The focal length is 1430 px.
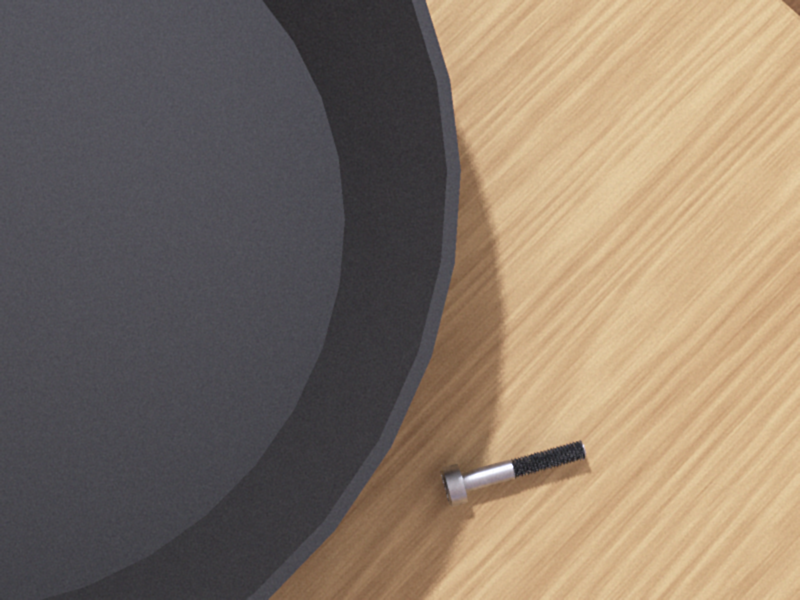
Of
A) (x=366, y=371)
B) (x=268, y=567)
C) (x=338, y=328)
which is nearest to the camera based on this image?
(x=268, y=567)

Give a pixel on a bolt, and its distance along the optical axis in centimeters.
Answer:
[506, 470], 33.7 centimeters

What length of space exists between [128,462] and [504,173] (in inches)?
4.57

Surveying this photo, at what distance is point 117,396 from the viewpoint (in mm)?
344

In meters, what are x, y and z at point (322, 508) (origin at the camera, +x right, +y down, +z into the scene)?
(-0.016, 0.044, 0.301)

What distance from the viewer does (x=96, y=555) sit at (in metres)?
0.337

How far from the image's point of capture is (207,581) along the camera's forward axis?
0.310 metres

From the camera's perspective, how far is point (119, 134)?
357mm

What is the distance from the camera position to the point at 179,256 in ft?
1.151

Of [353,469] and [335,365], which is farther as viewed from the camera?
[335,365]

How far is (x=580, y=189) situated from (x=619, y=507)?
0.079 m

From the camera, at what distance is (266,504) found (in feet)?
1.053

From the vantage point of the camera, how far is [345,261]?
348 millimetres

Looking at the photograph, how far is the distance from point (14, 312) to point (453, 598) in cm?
12.6

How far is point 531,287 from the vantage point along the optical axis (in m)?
0.353

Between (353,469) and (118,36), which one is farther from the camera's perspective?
(118,36)

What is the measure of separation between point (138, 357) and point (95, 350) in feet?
0.035

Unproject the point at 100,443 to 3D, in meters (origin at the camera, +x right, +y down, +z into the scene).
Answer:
(-0.071, 0.034, 0.342)
